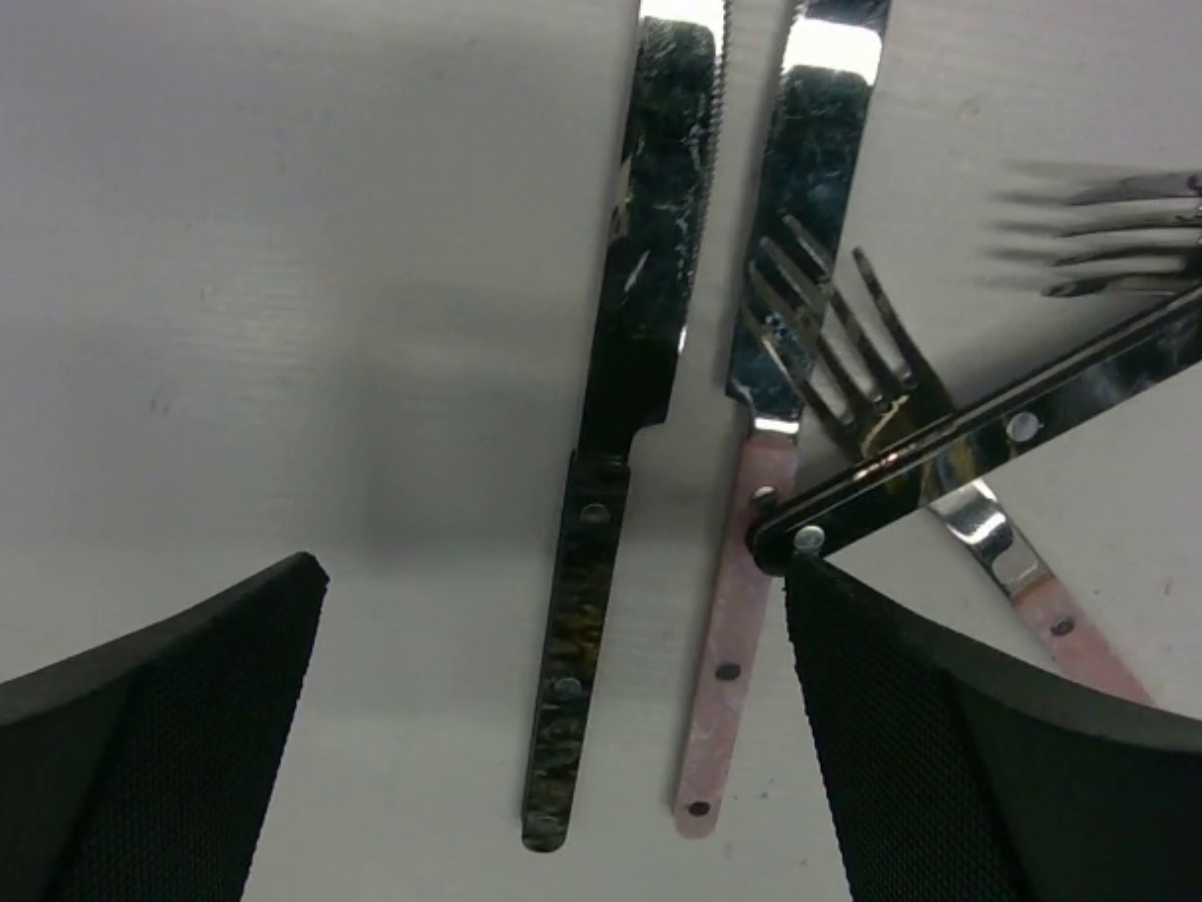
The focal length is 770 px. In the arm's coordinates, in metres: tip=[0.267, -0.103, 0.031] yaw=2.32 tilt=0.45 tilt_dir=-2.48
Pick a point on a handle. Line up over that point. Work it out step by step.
Handle: pixel (598, 483)
Spot straight below the gripper: (543, 545)
Error right in the image: about 0.012 m
Error up in the image: about 0.017 m
Image right, in the arm's axes = (cos(yaw), sin(yaw)) = (cos(2.32), sin(2.32)) = (-0.681, 0.732)
Image up, in the arm's axes = (-sin(yaw), cos(yaw)) = (-0.732, -0.681)
Move = error right * image right + error up * image up = 0.012 * (-0.681, 0.732) + 0.017 * (-0.732, -0.681) = (-0.021, -0.003) m
New position = tip + move = (0.267, -0.103) + (-0.021, -0.003) = (0.246, -0.106) m
Distance to move = sqrt((-0.021)^2 + (-0.003)^2) = 0.021 m
Already lined up (within 0.02 m)? 0.021 >= 0.02, so no
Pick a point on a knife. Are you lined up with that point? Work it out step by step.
Knife: pixel (677, 84)
Spot straight below the gripper: (543, 545)
Error right in the image: about 0.024 m
Error up in the image: about 0.092 m
Image right, in the arm's axes = (cos(yaw), sin(yaw)) = (cos(2.32), sin(2.32)) = (-0.681, 0.732)
Image up, in the arm's axes = (-sin(yaw), cos(yaw)) = (-0.732, -0.681)
Move = error right * image right + error up * image up = 0.024 * (-0.681, 0.732) + 0.092 * (-0.732, -0.681) = (-0.084, -0.045) m
New position = tip + move = (0.267, -0.103) + (-0.084, -0.045) = (0.183, -0.148) m
Distance to move = sqrt((-0.084)^2 + (-0.045)^2) = 0.095 m
Lined up (within 0.02 m)? 0.095 >= 0.02, so no
